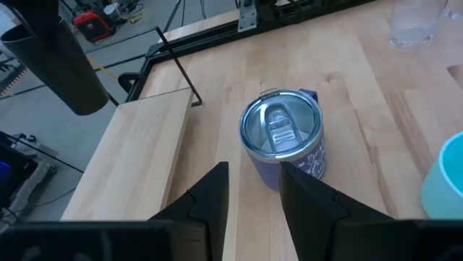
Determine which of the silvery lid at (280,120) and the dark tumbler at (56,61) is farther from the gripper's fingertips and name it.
the dark tumbler
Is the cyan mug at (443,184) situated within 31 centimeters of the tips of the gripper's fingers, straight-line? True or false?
true
